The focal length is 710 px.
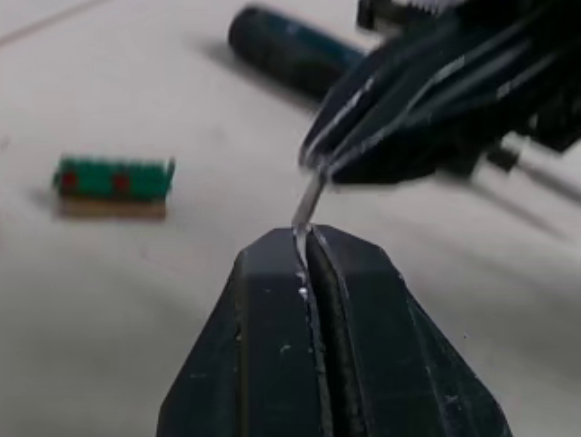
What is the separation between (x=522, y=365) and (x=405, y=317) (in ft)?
0.783

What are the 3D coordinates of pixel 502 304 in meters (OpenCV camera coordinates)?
(0.093, 0.038, 0.320)

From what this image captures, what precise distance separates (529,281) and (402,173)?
215mm

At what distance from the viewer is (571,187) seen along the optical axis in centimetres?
42.5

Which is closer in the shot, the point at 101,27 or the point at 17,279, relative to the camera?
the point at 17,279

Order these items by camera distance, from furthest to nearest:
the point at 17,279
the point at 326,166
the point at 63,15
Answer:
the point at 63,15 > the point at 17,279 > the point at 326,166

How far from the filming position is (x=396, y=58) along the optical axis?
159 mm

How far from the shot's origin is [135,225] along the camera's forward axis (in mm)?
281

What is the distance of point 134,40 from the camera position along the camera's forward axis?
40.8 centimetres

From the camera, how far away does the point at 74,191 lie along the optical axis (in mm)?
272

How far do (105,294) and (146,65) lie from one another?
0.181m

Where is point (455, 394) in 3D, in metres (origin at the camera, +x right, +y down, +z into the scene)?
(0.015, 0.016, 0.068)

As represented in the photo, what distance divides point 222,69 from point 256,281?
35.2 cm

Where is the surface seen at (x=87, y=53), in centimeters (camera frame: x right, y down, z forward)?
(-11.2, -9.1, 37.9)

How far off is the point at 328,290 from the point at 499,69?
0.101 meters

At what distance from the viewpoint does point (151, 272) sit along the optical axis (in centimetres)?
26.4

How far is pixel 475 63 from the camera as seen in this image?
0.159 metres

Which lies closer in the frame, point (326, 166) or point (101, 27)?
point (326, 166)

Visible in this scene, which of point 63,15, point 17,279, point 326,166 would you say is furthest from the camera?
point 63,15

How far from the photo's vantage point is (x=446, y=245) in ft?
1.125

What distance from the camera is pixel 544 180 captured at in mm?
427
